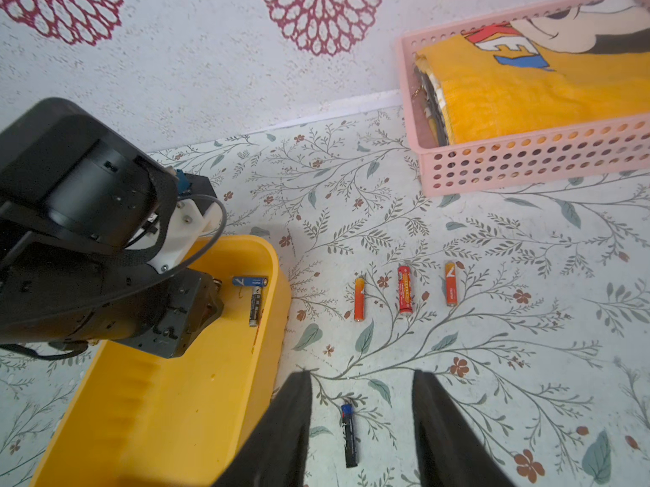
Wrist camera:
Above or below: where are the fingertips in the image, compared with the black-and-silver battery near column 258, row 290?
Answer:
below
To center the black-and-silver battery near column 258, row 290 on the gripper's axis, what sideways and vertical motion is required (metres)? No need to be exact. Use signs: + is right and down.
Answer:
-0.12, 0.12
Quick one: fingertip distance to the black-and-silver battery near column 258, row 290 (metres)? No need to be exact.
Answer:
0.27
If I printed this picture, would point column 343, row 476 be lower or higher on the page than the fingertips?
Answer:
lower
